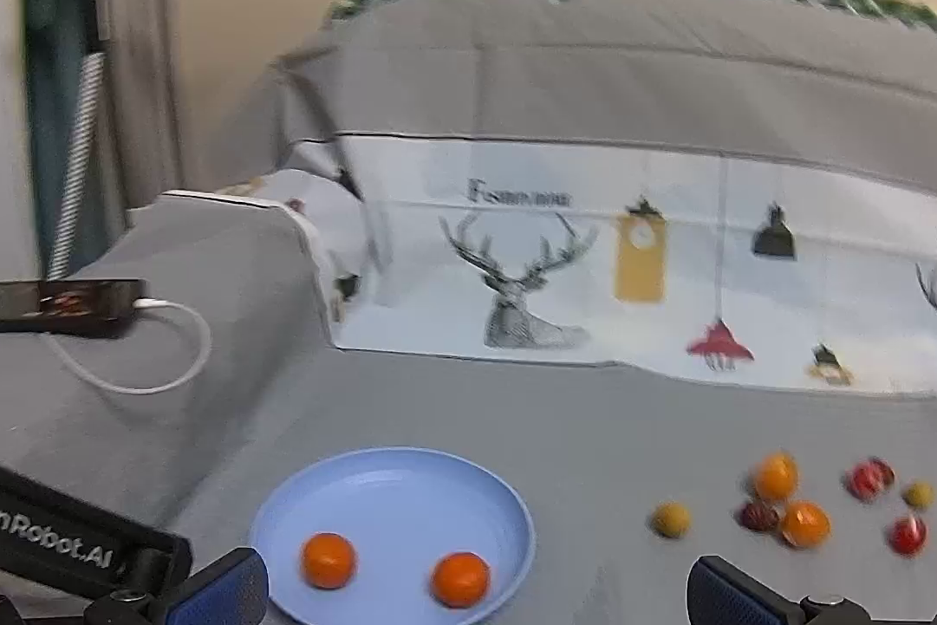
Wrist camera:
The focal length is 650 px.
Prompt: For a vector drawn from the orange at (x=463, y=576) to the red fruit at (x=910, y=530) in image coordinates, does its horizontal component point left or right?
Response: right

Prompt: Tearing strips off a print of this image starting at its top, which of the red fruit at (x=910, y=530) or the phone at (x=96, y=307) is torn away first?
Response: the phone

Prompt: Placing cropped thumbnails of the red fruit at (x=910, y=530) and the orange at (x=463, y=576) side by side in their original left-to-right order, which would be at the right end, the red fruit at (x=910, y=530) or the orange at (x=463, y=576)?
Response: the red fruit

Prompt: To move the phone off the picture by the shortest route, should it be slid right or left?
Response: left

